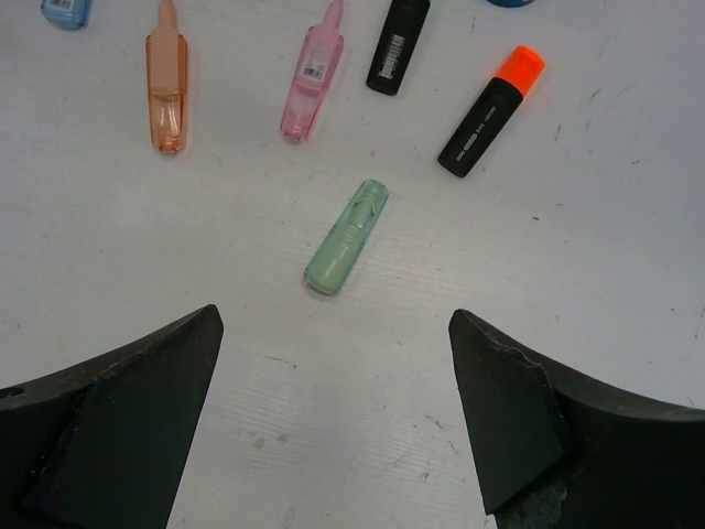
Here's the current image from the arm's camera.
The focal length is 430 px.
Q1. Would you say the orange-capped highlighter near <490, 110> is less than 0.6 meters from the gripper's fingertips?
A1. Yes

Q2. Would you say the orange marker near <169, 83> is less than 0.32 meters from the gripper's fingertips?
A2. Yes

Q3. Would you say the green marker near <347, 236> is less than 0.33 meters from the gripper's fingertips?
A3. Yes

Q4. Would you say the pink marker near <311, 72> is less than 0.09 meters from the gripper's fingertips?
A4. No

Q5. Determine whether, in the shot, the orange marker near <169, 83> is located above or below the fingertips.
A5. Above

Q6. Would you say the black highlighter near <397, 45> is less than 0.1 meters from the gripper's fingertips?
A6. No

